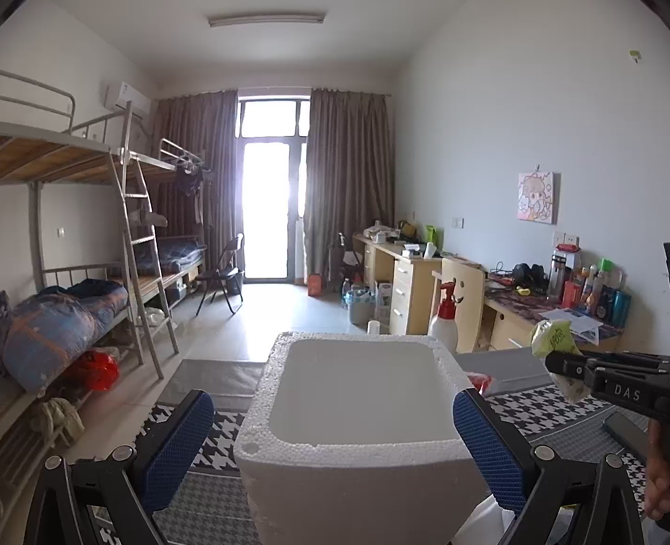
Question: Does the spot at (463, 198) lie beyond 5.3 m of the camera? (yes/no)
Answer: No

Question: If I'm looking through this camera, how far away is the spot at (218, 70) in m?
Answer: 3.06

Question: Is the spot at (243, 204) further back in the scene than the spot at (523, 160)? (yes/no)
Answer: Yes

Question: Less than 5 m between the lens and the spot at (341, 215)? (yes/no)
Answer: Yes

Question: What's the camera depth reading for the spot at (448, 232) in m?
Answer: 2.49

